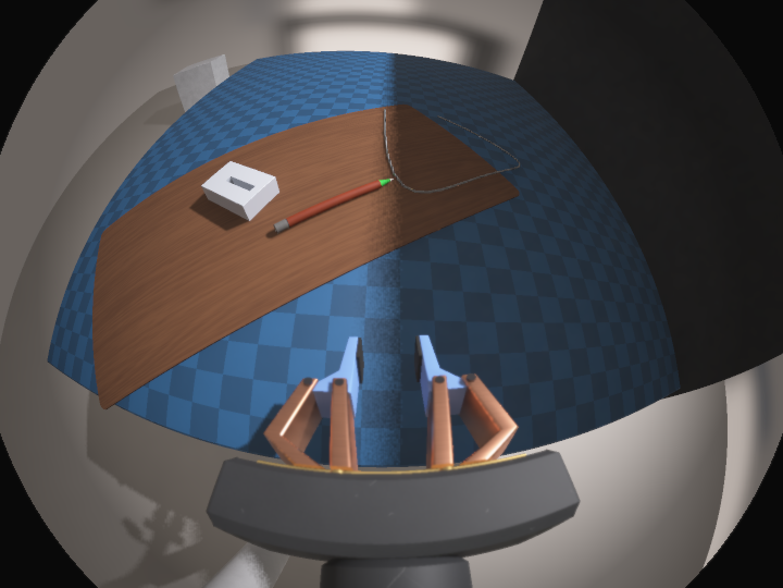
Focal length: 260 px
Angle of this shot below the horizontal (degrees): 64 deg
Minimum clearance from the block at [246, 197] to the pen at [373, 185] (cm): 3.6 cm
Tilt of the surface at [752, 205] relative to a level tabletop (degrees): 90 deg
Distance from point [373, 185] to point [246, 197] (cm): 13.9 cm
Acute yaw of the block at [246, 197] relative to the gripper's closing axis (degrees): 29 deg
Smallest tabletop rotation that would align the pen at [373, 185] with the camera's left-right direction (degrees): 35 deg
